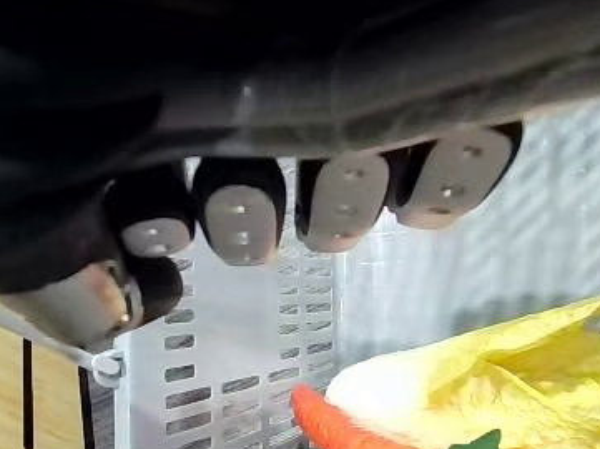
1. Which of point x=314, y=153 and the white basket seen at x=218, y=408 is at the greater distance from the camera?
white basket seen at x=218, y=408
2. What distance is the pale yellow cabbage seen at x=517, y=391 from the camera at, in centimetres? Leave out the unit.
26.7
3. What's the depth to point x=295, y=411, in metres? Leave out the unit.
0.329
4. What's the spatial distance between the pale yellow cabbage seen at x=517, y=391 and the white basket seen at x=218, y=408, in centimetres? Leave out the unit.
16.2
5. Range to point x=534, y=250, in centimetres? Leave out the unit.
31.9
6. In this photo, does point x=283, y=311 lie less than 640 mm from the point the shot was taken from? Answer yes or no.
yes
